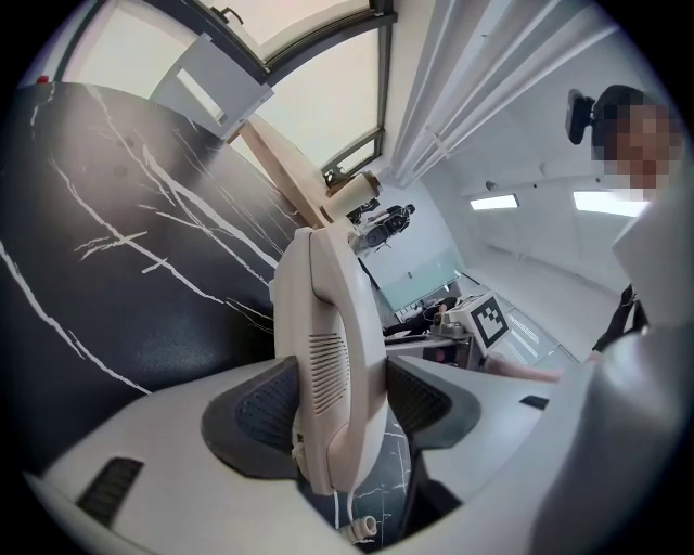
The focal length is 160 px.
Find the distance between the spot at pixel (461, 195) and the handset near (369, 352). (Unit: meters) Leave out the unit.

4.7

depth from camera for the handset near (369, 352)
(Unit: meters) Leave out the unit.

0.1

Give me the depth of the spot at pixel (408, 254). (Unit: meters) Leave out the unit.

3.9

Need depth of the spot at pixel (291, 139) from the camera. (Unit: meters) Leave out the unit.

1.2

